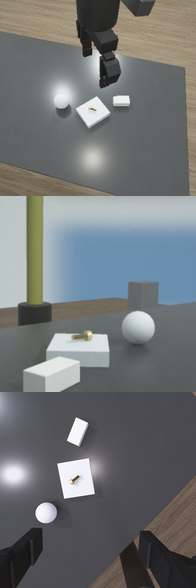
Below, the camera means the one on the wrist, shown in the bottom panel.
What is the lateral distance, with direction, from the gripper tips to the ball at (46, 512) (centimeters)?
left 11.9 cm
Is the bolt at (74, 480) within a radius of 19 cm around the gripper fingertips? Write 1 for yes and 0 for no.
0
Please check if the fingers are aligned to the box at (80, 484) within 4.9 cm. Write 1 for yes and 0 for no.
1
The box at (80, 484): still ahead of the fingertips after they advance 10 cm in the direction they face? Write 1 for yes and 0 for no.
1
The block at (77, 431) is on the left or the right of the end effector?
left
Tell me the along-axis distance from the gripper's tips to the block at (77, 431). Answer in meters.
0.295 m
